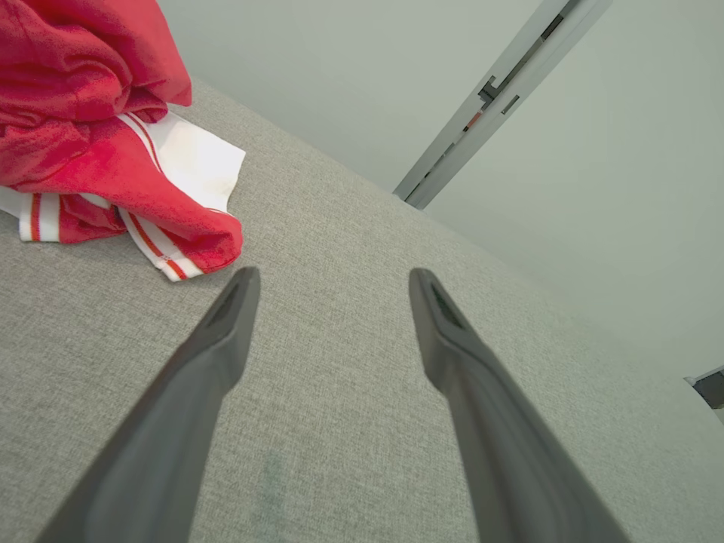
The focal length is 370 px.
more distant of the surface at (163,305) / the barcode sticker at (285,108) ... barcode sticker not visible
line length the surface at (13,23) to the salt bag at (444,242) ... no salt bag visible
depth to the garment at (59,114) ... 14 centimeters
